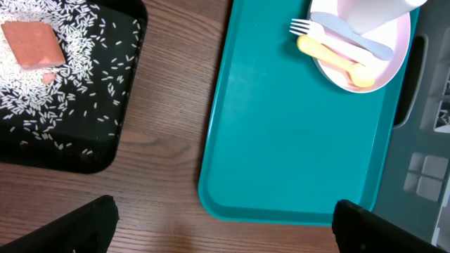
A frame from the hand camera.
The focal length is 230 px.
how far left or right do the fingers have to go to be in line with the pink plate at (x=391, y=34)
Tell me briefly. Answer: 26.2 centimeters to the right, roughly.
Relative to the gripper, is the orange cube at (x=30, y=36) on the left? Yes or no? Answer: Yes.
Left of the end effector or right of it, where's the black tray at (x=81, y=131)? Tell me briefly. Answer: Hmm, left.
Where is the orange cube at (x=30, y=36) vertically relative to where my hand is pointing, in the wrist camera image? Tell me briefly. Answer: I'd say 5.5 centimeters up.
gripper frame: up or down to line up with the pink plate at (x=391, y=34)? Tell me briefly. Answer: Go up.
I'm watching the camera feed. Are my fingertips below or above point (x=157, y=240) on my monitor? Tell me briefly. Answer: In the image, the fingertips are above point (x=157, y=240).
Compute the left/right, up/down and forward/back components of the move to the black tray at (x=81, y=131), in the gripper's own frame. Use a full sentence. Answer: It's 16.1 centimeters to the left, 4.4 centimeters down and 15.5 centimeters forward.
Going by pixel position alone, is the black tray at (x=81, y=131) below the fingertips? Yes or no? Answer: No.
